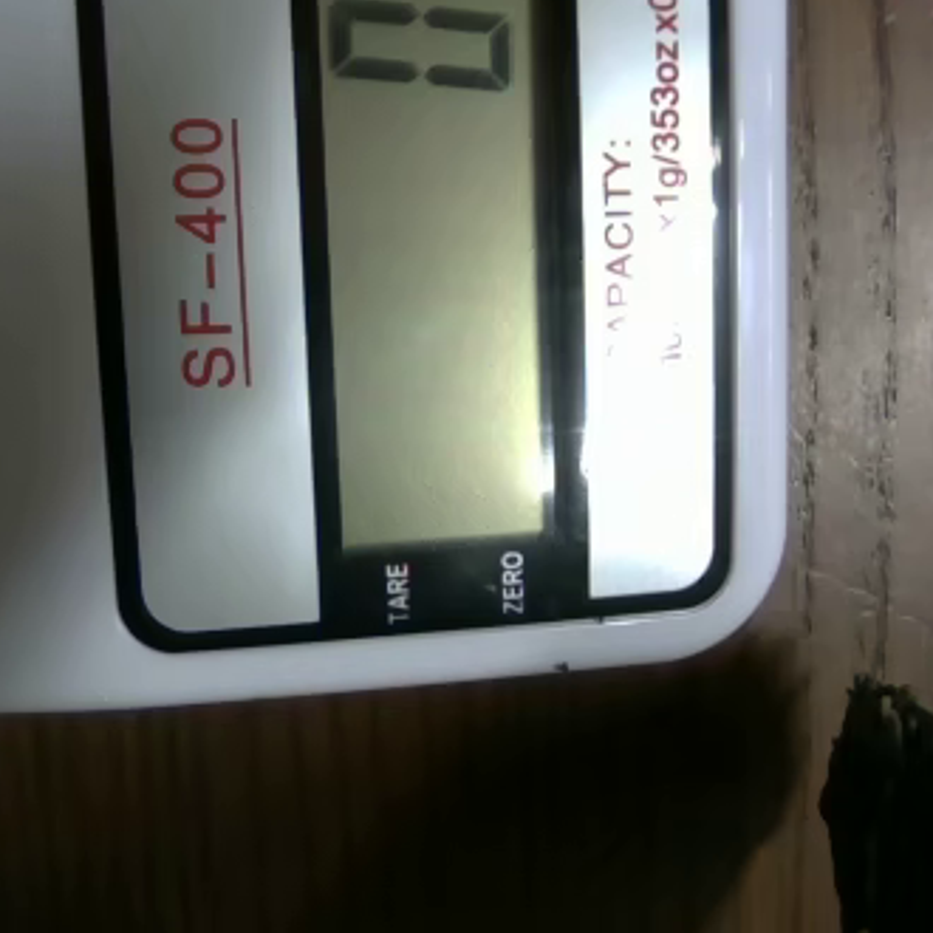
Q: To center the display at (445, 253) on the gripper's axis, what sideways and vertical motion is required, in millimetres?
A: 4 mm right / 50 mm up.
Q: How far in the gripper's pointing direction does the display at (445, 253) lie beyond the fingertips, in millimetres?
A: 9 mm.
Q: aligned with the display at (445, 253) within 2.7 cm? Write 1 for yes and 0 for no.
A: 0
